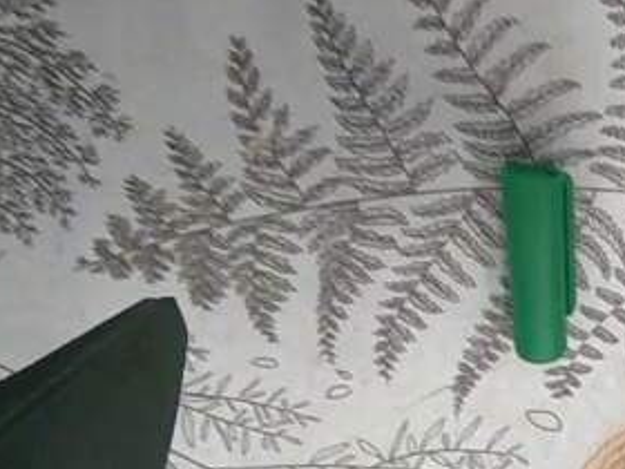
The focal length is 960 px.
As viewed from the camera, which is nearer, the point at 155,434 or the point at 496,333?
the point at 155,434

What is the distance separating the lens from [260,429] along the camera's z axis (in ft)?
0.680

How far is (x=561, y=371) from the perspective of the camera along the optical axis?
203 mm

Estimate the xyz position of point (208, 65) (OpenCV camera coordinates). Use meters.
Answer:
(-0.018, -0.030, 0.175)

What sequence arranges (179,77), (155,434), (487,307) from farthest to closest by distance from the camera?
(487,307)
(179,77)
(155,434)

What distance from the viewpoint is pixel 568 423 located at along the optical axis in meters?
0.209

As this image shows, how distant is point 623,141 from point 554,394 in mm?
59

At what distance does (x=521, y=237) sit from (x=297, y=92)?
50 millimetres

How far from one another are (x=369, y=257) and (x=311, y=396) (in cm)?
3.4

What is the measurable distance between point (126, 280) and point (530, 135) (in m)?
0.082

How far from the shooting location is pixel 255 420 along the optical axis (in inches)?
8.12

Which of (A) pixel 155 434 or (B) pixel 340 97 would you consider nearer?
(A) pixel 155 434

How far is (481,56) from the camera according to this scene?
17.4 cm

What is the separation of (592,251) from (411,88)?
52mm

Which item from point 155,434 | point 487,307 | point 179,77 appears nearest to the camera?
point 155,434

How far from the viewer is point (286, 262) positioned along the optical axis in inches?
7.53

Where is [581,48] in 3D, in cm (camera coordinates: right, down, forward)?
(5.1, -3.5, 17.4)

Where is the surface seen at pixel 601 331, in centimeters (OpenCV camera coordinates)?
(6.2, 2.1, 19.9)

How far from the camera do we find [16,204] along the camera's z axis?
0.609 feet

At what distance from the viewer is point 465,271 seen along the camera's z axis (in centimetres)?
19.3

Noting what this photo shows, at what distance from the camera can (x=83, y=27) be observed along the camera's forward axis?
0.172 m

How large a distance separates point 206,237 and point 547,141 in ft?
0.223

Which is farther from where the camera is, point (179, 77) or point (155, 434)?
point (179, 77)
